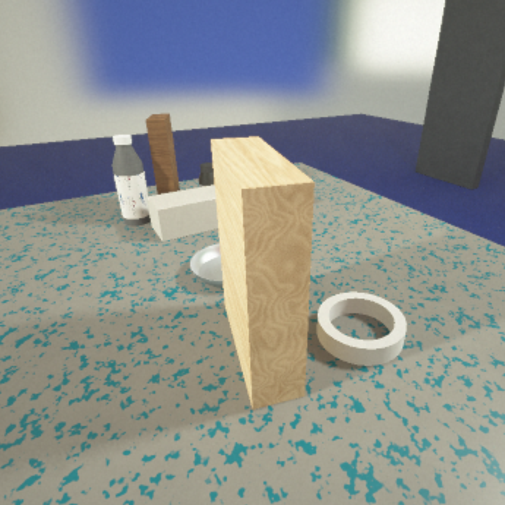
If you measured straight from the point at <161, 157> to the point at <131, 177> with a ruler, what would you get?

2.8 inches

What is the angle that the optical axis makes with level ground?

29 degrees

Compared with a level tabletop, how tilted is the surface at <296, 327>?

90 degrees

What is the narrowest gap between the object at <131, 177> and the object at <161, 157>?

0.7 inches

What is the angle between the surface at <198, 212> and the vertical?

0 degrees

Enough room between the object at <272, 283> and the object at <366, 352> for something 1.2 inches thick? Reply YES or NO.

YES

